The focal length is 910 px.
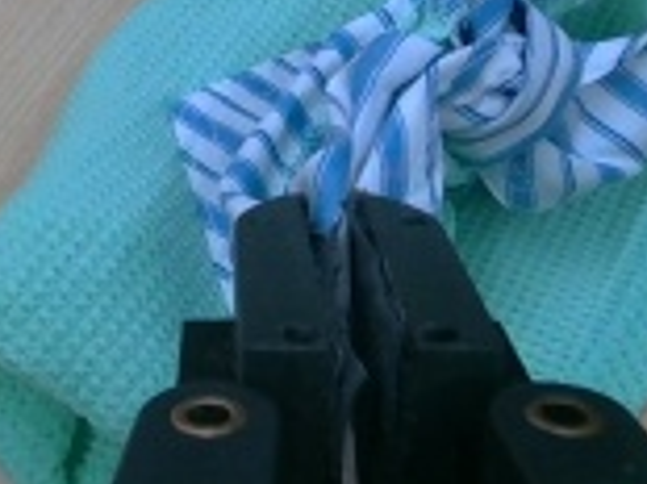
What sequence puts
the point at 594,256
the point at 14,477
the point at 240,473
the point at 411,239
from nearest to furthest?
1. the point at 240,473
2. the point at 411,239
3. the point at 14,477
4. the point at 594,256

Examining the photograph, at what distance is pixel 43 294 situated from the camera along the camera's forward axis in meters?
0.132

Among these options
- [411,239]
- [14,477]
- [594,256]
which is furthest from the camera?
[594,256]

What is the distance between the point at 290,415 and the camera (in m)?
0.079

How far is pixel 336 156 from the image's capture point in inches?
4.83

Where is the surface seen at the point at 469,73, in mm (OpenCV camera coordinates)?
(21, -25, 135)

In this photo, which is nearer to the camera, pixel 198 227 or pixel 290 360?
pixel 290 360

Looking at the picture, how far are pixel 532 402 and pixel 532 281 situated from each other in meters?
0.101

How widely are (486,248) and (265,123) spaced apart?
0.050 meters

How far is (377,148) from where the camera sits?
0.404ft

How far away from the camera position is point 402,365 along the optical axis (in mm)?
77

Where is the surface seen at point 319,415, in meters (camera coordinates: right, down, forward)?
(-0.001, 0.015, 0.079)

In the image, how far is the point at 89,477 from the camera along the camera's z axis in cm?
15.8

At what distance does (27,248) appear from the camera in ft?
0.447

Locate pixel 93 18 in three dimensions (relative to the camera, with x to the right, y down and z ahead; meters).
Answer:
(-0.052, -0.051, 0.199)

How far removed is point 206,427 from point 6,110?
13.8cm

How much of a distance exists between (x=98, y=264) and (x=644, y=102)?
96mm

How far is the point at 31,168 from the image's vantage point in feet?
0.597

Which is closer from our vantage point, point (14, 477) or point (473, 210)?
point (14, 477)

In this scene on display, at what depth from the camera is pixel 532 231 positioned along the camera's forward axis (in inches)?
6.94

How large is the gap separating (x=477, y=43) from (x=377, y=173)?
31mm
